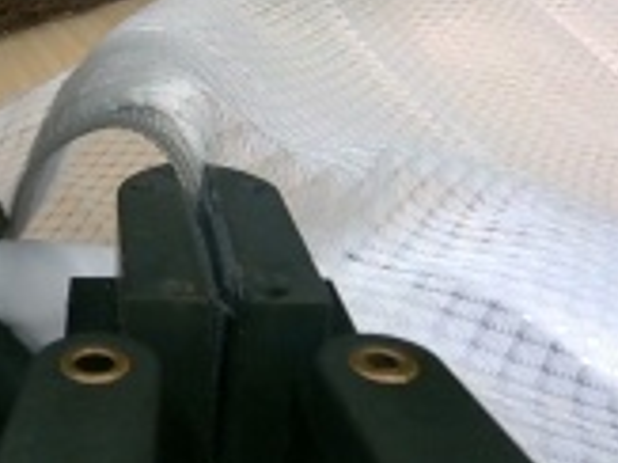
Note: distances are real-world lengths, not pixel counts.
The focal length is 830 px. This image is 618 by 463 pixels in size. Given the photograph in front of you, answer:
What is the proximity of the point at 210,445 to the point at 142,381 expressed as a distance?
2.1cm

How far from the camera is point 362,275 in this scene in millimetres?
274

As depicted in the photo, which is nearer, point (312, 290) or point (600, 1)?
point (312, 290)

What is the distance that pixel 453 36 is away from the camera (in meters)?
0.396

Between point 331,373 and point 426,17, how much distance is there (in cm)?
33.3

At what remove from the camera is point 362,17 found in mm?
380

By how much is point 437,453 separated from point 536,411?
19.8cm

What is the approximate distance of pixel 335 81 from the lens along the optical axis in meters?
0.350

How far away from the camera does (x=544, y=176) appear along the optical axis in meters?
0.352

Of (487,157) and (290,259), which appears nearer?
(290,259)

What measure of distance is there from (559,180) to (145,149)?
166mm

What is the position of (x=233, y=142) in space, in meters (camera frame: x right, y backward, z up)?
(-0.028, -0.303, 0.033)

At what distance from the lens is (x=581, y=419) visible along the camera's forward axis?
26.9cm

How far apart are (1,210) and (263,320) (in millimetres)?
78

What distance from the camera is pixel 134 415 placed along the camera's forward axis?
0.257 feet

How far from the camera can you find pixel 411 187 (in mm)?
305

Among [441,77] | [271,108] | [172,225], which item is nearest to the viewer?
[172,225]

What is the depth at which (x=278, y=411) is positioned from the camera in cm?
10.0

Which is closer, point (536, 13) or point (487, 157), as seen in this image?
point (487, 157)

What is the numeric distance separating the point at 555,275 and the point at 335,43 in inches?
5.35

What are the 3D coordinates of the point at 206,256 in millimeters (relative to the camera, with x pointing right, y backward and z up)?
(-13, -107, -3)

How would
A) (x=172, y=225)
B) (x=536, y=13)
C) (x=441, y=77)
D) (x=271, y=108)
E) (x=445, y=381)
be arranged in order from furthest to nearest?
(x=536, y=13) > (x=441, y=77) > (x=271, y=108) > (x=172, y=225) > (x=445, y=381)

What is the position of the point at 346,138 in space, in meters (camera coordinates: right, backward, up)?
(0.013, -0.329, 0.036)
